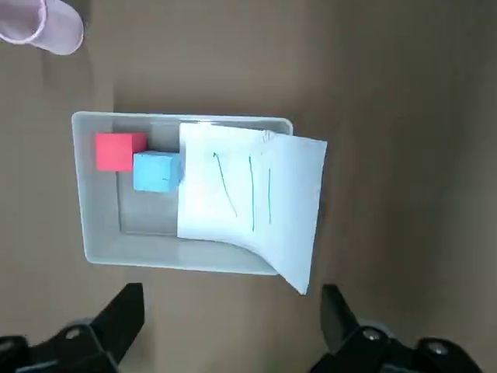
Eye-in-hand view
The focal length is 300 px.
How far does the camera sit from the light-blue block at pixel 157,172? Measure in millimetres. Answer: 489 millimetres
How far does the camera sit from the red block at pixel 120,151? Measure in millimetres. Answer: 481 millimetres
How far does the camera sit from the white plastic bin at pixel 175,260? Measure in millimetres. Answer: 497 millimetres
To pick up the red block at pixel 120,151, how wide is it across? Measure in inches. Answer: 2.6 inches
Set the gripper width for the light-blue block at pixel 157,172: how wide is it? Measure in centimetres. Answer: 7.6 centimetres
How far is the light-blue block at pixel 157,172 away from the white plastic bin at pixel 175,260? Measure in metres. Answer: 0.148 metres
